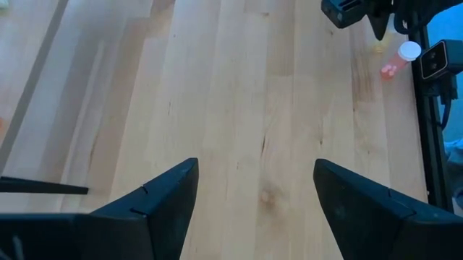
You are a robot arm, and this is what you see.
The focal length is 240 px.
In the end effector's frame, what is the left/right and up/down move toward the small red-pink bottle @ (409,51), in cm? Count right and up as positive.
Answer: [23.6, 5.1]
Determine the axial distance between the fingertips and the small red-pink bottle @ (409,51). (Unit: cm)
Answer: 24.9
